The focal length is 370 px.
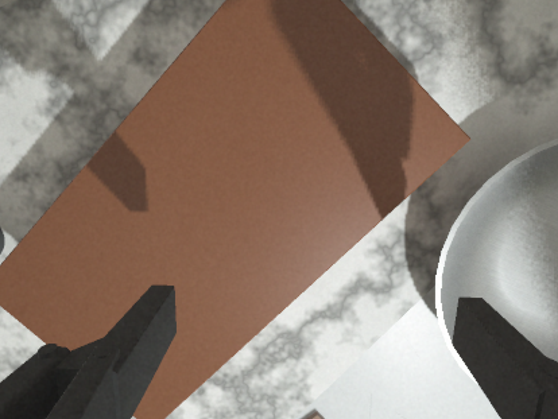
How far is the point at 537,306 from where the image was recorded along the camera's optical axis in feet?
0.78

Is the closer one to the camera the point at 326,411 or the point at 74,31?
the point at 74,31

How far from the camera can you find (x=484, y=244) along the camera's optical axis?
0.747 ft

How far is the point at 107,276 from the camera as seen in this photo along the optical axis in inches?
7.83

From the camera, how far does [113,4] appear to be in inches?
8.25

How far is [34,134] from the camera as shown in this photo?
0.23 metres

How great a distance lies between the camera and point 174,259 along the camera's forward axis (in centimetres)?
19.4

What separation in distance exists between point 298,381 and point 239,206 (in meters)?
0.15

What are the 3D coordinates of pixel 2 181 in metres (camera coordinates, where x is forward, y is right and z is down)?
(0.240, -0.179, -0.019)

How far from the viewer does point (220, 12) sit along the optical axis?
16.3 cm

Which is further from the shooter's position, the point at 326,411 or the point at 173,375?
the point at 326,411

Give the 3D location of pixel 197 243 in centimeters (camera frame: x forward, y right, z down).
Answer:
(19.1, -4.2, 1.7)

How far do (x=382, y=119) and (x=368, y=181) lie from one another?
0.03 metres

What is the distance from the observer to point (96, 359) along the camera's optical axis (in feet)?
0.32

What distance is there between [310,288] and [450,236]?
0.09 m

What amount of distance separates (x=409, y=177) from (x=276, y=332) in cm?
14.1
